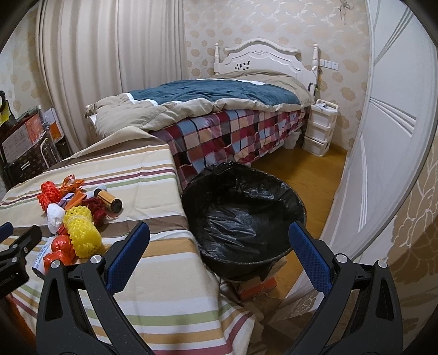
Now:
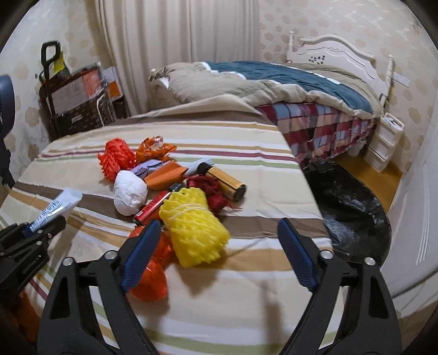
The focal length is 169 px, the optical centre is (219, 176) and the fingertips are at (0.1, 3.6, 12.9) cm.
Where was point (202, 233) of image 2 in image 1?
[77, 231]
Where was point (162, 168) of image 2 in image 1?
[74, 198]
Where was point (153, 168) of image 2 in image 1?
[69, 199]
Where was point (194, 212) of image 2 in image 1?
[76, 219]
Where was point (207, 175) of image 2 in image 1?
[97, 197]
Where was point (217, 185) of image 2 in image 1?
[100, 203]
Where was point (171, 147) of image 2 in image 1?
[80, 181]
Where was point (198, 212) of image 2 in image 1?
[78, 219]
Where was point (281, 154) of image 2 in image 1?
[161, 168]
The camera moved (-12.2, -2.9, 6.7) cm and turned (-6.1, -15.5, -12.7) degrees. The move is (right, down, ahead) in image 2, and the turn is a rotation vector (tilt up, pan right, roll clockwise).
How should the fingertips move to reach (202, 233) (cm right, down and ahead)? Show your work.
Same point in image 1: (77, 231)
Lens distortion: too large to triangulate
Depth by eye ≈ 11.9 cm
Right of the camera ≈ -1.3 cm
Down from the camera ≈ 4.2 cm
Offset = (right, down, depth) - fingertips = (-1.3, 4.2, 11.9) - (0.1, 3.6, 12.9) = (-1.4, 0.6, -1.0) cm
If I closed now, would that point be between the fingertips? yes
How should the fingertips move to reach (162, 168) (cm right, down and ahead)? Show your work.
Same point in image 1: (74, 198)
Lens distortion: too large to triangulate
Depth by eye ≈ 21.7 cm
Right of the camera ≈ -7.6 cm
Down from the camera ≈ -1.0 cm
Offset = (right, down, depth) - fingertips = (-7.6, -1.0, 21.7) - (0.1, 3.6, 12.9) = (-7.7, -4.6, 8.8) cm
If I closed now, would that point be between the fingertips? no
